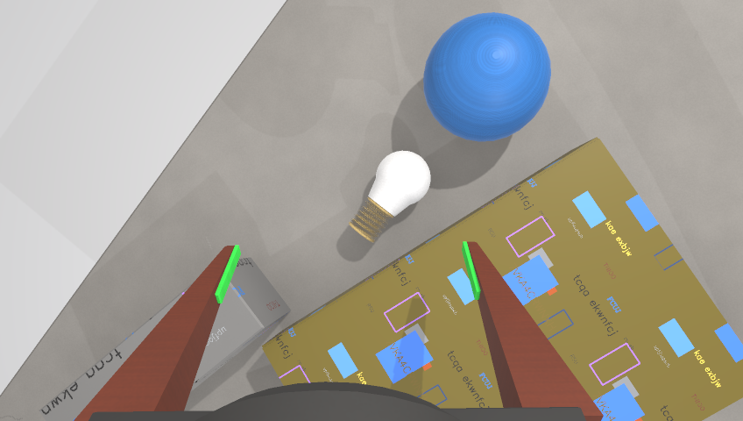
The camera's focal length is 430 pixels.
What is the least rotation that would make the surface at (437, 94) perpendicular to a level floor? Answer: 28 deg.
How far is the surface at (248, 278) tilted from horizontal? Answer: 90 deg.
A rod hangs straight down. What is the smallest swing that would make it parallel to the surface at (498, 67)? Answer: 81 deg.
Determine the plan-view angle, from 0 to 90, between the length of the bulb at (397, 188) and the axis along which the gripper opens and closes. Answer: 51 deg.
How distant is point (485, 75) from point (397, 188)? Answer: 6.3 cm.
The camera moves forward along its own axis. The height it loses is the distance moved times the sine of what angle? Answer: 84 deg.
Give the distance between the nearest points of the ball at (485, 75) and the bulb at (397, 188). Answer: 1.8 cm.
